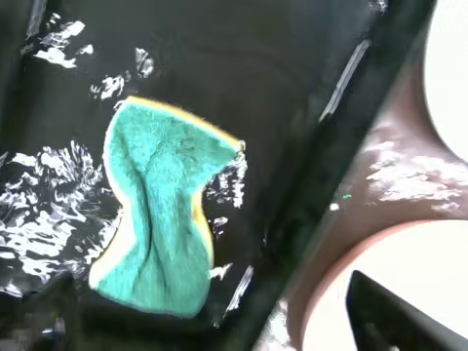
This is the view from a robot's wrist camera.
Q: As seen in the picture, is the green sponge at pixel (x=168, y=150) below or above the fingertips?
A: above
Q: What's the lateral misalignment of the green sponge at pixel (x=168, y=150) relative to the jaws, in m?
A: left by 0.024 meters
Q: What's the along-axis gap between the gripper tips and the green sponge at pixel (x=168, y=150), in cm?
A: 8.8 centimeters
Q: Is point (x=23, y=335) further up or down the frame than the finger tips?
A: down
